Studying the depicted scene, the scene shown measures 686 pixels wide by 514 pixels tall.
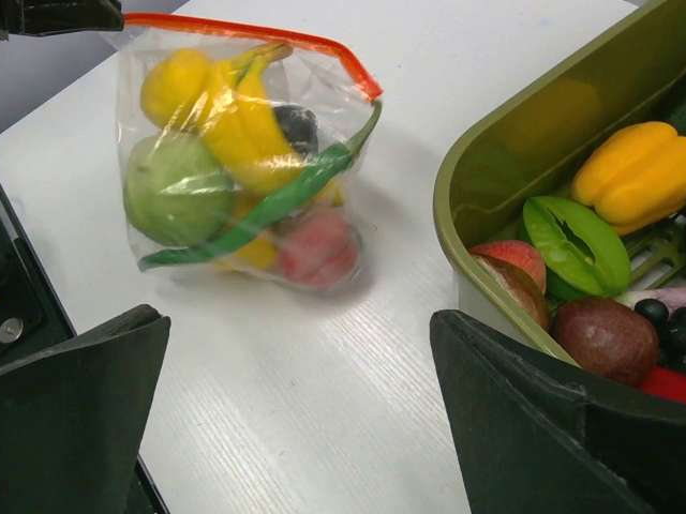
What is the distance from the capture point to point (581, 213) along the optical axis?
0.369 m

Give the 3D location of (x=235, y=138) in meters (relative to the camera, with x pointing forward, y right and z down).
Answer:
(0.343, -0.082, -0.090)

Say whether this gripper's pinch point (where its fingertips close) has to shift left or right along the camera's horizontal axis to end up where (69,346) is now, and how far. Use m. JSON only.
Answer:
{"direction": "left", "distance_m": 0.045}

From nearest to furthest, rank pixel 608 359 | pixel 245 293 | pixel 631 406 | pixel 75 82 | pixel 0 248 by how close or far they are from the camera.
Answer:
pixel 631 406 < pixel 608 359 < pixel 245 293 < pixel 0 248 < pixel 75 82

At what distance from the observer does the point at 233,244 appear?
358mm

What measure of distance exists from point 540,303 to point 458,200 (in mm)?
80

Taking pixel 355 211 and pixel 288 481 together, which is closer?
pixel 288 481

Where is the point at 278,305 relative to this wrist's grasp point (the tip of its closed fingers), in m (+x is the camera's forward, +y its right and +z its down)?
(0.294, -0.048, 0.029)

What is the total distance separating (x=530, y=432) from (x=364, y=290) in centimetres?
34.9

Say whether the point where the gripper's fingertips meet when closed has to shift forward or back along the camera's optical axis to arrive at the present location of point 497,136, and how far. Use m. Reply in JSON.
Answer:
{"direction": "forward", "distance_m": 0.156}

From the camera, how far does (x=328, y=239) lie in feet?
1.242

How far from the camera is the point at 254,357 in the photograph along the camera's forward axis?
0.423m

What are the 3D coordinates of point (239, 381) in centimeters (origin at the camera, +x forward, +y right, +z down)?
(41.4, -9.5, 11.3)

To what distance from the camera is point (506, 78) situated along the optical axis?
0.524 m

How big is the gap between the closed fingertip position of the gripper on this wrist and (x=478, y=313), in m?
0.177

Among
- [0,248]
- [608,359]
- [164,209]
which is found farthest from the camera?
[0,248]

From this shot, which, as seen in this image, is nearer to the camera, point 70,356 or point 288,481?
point 70,356

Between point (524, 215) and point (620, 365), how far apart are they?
15.6cm

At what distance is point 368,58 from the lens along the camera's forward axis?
22.50 inches

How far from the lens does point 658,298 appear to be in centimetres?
34.0

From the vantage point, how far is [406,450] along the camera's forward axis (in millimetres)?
370

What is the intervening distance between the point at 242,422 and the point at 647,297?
329mm

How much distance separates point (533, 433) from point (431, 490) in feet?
1.007

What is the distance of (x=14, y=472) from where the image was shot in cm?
6.6

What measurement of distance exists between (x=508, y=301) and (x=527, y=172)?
166mm

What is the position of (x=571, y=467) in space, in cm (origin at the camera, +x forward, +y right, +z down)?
(7.4, 3.5, 3.3)

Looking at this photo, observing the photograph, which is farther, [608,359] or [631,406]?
[608,359]
